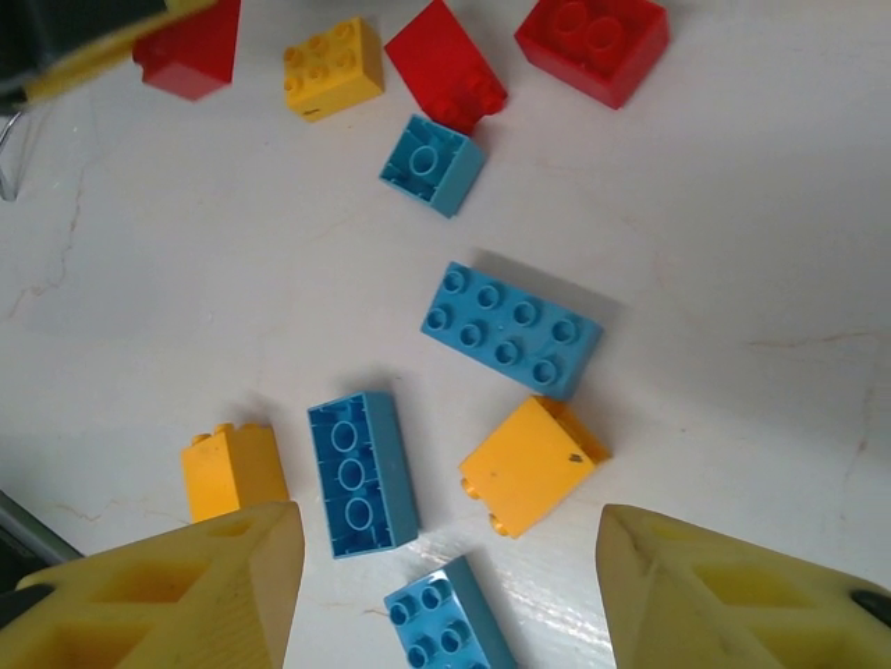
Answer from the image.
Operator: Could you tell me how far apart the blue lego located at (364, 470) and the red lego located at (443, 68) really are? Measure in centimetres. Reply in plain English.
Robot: Best guess: 16.6 centimeters.
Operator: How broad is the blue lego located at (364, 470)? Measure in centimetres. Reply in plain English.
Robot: Probably around 3.6 centimeters.
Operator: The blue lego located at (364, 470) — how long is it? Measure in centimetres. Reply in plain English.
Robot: About 6.3 centimeters, I think.
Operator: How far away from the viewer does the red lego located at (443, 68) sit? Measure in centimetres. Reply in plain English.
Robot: 22.0 centimeters, roughly.
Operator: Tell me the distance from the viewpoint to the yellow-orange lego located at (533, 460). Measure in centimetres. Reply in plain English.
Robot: That's 18.3 centimeters.
